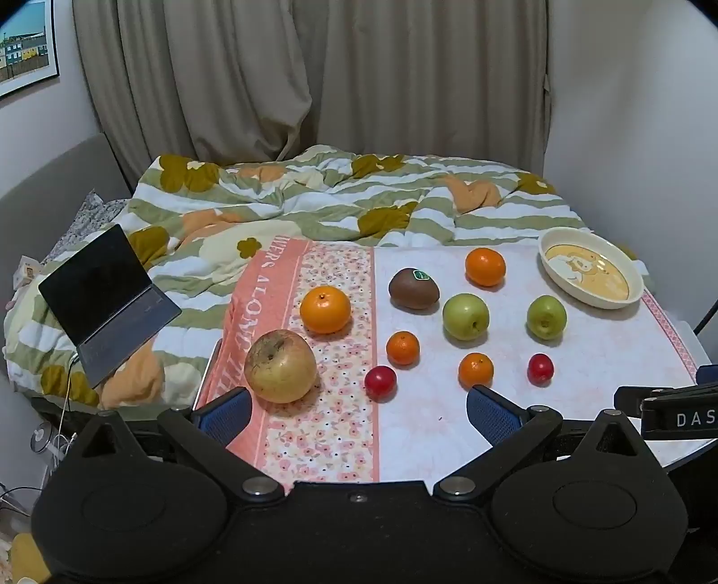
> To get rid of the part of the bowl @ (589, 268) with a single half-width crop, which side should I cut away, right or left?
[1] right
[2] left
1
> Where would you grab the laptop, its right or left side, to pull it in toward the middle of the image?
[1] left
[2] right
2
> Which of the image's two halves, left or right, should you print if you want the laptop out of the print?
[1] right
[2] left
1
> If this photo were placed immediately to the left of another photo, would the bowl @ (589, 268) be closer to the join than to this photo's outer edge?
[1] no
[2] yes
2
